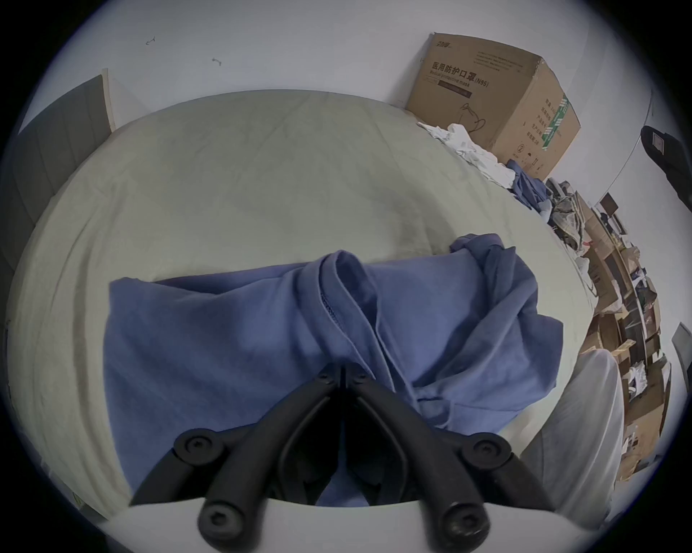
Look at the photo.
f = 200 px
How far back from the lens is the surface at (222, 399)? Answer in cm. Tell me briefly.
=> Measured from the camera, the surface at (222, 399) is 9.8 cm away.
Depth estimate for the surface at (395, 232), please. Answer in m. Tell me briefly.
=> The range from the camera to the surface at (395, 232) is 0.211 m.
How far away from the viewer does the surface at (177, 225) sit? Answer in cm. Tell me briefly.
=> The surface at (177, 225) is at a depth of 15.5 cm.
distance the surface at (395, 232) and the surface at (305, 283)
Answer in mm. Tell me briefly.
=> Straight-line distance, the surface at (395, 232) to the surface at (305, 283): 124 mm.
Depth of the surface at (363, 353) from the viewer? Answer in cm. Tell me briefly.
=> The z-distance from the camera to the surface at (363, 353) is 11.9 cm.
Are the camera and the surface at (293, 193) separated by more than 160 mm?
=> Yes
